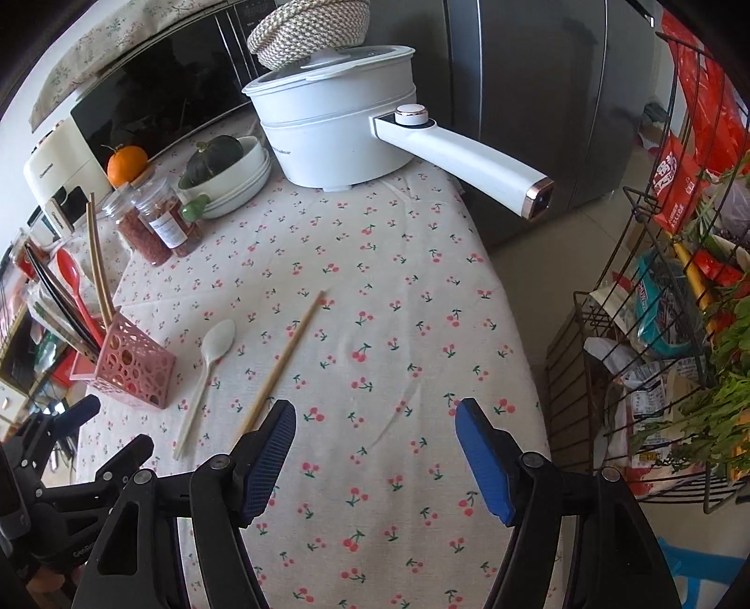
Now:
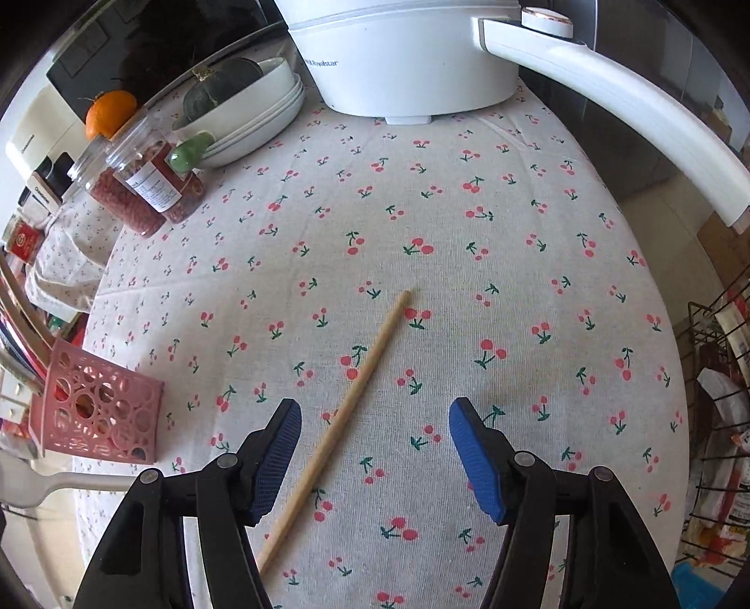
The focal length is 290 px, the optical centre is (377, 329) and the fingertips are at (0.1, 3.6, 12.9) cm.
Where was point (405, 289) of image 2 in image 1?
[321, 290]
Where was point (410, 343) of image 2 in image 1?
[322, 316]
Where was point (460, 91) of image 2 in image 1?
[367, 167]
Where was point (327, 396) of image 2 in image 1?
[278, 346]
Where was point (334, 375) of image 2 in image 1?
[282, 335]
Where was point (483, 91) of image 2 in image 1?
[384, 164]
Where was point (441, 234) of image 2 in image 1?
[344, 260]
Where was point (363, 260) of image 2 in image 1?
[300, 277]
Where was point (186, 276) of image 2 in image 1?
[193, 291]
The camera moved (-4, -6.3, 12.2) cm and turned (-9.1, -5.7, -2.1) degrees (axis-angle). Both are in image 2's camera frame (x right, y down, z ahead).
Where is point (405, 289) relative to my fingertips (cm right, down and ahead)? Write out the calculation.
Match in image 1: (321, 290)
Lens distortion: small
Corrected for the turn = (321, 290) rotated by (9.1, 5.7, 2.1) degrees = (351, 241)
Parallax in x = 351 - 405 = -54 px
Pixels from centre = 351 - 377 = -26 px
Depth = (focal length · move right - pixels from centre · move ahead) / parallax = (290 · (-4) - (-26) · 12.2) / (-54) = (-1160 - (-317.2)) / (-54) = -842.8 / (-54) = 15.6 cm
Right of the camera = (x - centre x) · depth / focal length = (405 - 377) · 15.6 / 290 = 1.5 cm
Down from the camera = (y - centre y) · depth / focal length = (289 - 329) · 15.6 / 290 = -2.2 cm
From the fingertips = (right, down, depth) - fingertips = (1.5, -2.2, 15.6) - (0.1, 3.6, 12.9) = (1.4, -5.8, 2.7) cm
Between the fingers? no
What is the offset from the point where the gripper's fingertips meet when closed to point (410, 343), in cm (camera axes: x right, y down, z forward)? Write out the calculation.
Match in image 1: (322, 316)
Lens distortion: small
Corrected for the turn = (322, 316) rotated by (9.1, 5.7, 2.1) degrees = (352, 268)
Parallax in y = 268 - 343 = -75 px
Pixels from centre = 268 - 329 = -61 px
Depth = (focal length · move down - pixels from centre · move ahead) / parallax = (290 · (-6.3) - (-61) · 12.2) / (-75) = (-1827 - (-744.2)) / (-75) = -1082.8 / (-75) = 14.4 cm
Right of the camera = (x - centre x) · depth / focal length = (410 - 377) · 14.4 / 290 = 1.6 cm
Down from the camera = (y - centre y) · depth / focal length = (343 - 329) · 14.4 / 290 = 0.7 cm
From the fingertips = (right, down, depth) - fingertips = (1.6, 0.7, 14.4) - (0.1, 3.6, 12.9) = (1.5, -2.9, 1.5) cm
Between the fingers? no
